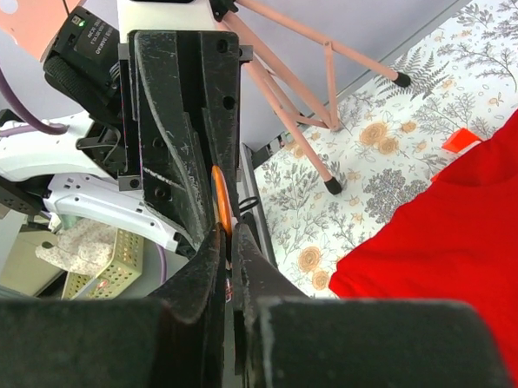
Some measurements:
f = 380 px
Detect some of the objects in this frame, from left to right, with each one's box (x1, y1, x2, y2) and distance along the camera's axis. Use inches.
beige cloth: [36, 219, 117, 276]; 35.9 in
yellow plastic basket: [62, 229, 144, 299]; 33.0 in

